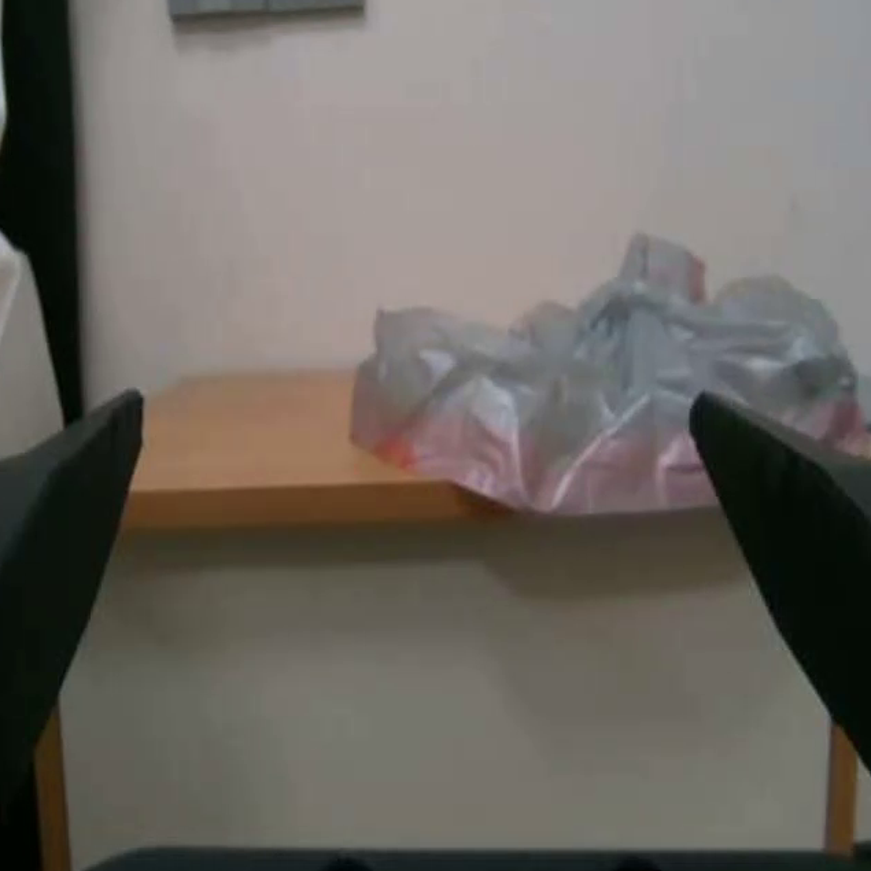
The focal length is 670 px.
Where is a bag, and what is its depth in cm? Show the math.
Pixel: (587, 399)
Edges: (380, 457), (835, 321)
Apparent size = √((835 - 380)² + (457 - 321)²) = 475 px
Physical size ≈ 19.8 cm
Depth = focal length × physical size / apparent size = 670 × 19.8 / 475 = 27.9 cm
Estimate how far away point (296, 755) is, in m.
0.309
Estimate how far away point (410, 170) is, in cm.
60.1
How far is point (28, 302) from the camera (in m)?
0.518
